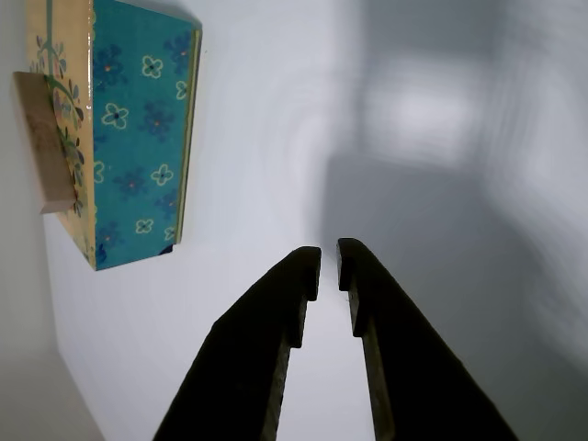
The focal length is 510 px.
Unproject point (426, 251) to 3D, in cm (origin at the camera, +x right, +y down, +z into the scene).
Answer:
(3.2, 1.1, 16.8)

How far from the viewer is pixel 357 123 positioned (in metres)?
0.18

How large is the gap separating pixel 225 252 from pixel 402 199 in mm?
103

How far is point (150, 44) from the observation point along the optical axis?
0.20 metres

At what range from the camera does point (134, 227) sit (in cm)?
23.0

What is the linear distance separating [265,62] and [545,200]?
127 mm

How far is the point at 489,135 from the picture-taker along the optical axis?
0.15 m

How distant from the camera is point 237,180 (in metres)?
0.23

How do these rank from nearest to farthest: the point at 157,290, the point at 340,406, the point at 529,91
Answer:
the point at 529,91, the point at 340,406, the point at 157,290

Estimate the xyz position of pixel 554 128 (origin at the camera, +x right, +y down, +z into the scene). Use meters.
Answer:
(0.065, -0.026, 0.132)

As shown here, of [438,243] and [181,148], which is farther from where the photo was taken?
[181,148]

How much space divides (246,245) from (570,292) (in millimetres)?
145

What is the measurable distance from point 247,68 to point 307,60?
3.5 cm

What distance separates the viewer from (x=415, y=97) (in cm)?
16.3

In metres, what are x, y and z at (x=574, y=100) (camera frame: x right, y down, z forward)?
(0.070, -0.034, 0.126)

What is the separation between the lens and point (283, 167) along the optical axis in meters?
0.20

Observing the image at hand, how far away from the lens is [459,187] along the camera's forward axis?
15.8 cm

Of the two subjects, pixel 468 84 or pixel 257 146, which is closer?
pixel 468 84

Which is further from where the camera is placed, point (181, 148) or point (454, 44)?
point (181, 148)

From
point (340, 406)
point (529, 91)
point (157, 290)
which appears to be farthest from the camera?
point (157, 290)

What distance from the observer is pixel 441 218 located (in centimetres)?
16.3

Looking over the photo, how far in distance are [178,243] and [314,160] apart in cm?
11.0

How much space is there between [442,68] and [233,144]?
4.28 inches
